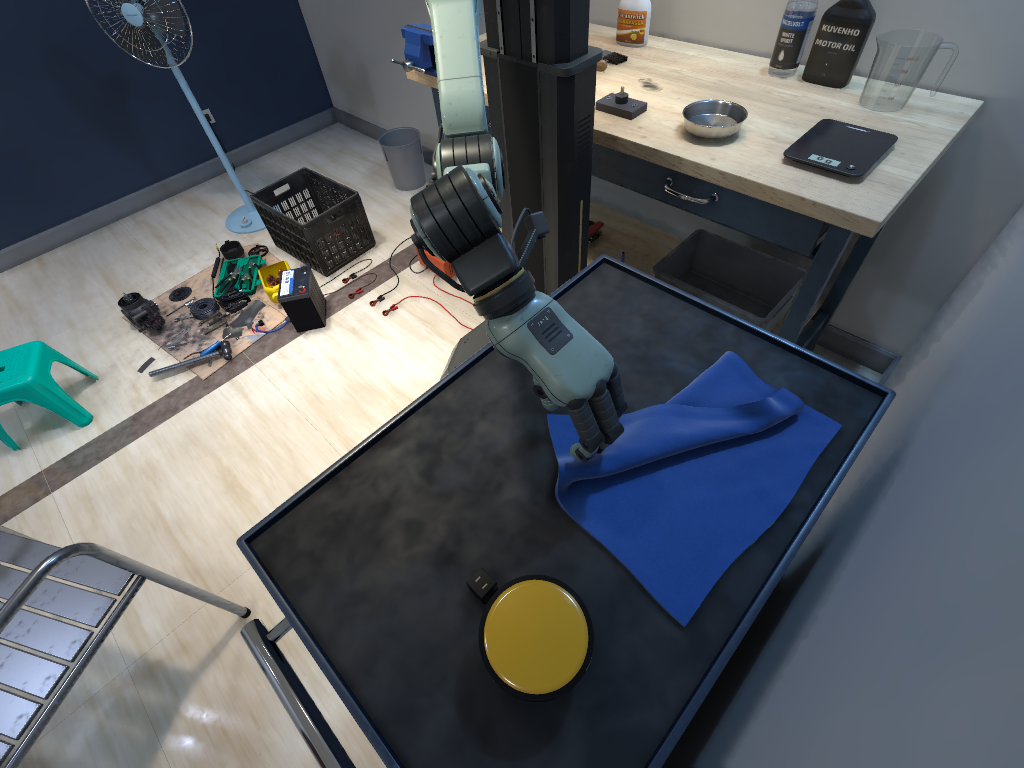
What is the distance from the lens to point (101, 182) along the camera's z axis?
2.82 meters

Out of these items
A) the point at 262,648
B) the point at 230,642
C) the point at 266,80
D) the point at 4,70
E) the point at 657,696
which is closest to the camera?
the point at 657,696

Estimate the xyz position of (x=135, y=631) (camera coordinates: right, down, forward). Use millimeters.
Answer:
(-1105, 726, 1452)

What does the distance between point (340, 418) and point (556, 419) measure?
1.44m

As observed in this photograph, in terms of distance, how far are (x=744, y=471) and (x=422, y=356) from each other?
1.63m

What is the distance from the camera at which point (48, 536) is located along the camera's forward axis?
1.67m

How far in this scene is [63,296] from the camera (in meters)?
2.52

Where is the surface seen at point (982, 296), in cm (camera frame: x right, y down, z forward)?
(81.6, -15.2, 85.8)

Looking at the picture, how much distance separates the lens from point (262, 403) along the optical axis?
1966mm

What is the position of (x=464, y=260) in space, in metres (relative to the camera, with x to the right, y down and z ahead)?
(-0.045, -0.116, 0.466)

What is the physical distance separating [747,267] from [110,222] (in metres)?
3.46

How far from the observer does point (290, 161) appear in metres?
3.26

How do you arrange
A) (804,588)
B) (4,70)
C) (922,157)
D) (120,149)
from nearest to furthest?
(804,588), (922,157), (4,70), (120,149)

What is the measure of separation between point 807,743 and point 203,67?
385.0 centimetres

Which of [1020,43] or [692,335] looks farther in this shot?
[1020,43]

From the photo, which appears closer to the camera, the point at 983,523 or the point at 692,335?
the point at 983,523

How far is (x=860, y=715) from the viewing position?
25.5 centimetres

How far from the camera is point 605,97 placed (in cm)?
133.8

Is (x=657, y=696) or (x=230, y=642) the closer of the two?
(x=657, y=696)

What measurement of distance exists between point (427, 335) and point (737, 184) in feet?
4.49

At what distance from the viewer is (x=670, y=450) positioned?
0.58 m

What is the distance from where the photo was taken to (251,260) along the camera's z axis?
2.55 meters

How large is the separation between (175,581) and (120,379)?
135.8 cm
